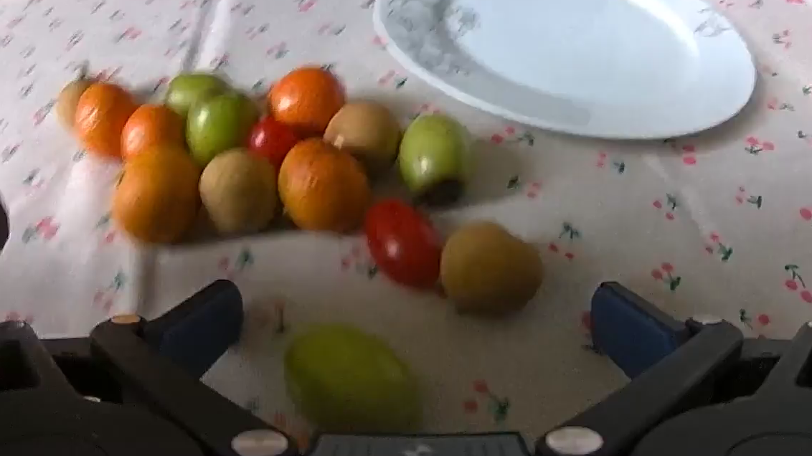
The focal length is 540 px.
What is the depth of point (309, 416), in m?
0.117
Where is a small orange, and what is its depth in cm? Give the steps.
Position in the image: (305, 98)
Endpoints: (287, 125), (326, 69)
Span in the image = sqrt((326 - 287)^2 + (125 - 69)^2) = 68 px
True span: about 2.7 cm
Depth = focal length * true span / span in the image = 540 * 2.7 / 68 = 21.4 cm
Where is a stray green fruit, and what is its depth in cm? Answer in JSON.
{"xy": [345, 376], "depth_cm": 11.7}
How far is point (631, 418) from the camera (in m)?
0.060
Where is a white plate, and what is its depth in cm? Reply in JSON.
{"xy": [564, 40], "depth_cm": 26.8}
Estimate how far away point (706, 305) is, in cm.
15.2
